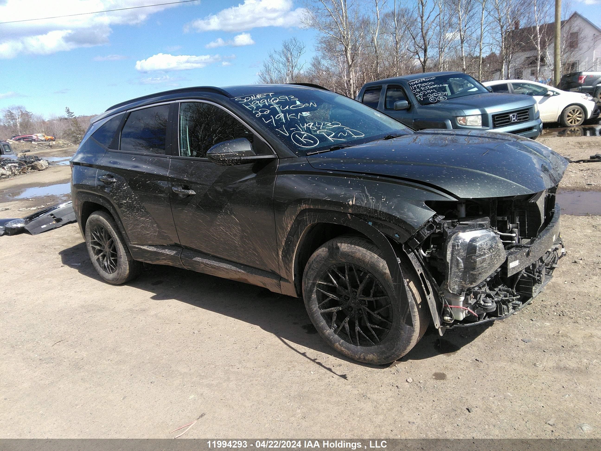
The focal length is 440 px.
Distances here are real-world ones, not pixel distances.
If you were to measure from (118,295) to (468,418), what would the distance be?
12.2ft

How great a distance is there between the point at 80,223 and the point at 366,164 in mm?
3920

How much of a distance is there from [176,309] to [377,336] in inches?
86.7

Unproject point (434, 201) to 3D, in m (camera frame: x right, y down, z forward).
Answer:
(0.78, -0.14, 2.59)

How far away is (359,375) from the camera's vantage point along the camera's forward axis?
9.71 ft

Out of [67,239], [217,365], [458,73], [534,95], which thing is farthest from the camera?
[534,95]

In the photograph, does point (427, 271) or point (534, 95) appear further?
point (534, 95)

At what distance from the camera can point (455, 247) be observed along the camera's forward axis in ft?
8.05

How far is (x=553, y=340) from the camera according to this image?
3076 mm

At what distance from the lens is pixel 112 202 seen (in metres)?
4.54

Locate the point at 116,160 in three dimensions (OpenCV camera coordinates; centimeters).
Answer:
(-186, -66, 448)

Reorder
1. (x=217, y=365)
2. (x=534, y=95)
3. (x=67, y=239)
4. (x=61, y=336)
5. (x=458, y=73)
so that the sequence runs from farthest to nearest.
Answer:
1. (x=534, y=95)
2. (x=458, y=73)
3. (x=67, y=239)
4. (x=61, y=336)
5. (x=217, y=365)

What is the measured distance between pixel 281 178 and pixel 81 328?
2.49m

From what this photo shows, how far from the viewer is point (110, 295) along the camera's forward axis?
15.8 ft

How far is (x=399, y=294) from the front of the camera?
267cm

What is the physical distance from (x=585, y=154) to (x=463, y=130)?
7157 millimetres

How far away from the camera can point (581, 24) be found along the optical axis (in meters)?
52.7

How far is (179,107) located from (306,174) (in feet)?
5.39

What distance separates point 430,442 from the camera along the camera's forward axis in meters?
2.33

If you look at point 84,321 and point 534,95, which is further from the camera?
point 534,95

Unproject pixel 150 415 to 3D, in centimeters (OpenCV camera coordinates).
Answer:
(-95, 120, 279)

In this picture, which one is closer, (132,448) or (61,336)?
(132,448)

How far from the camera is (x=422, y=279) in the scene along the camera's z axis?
8.56 feet
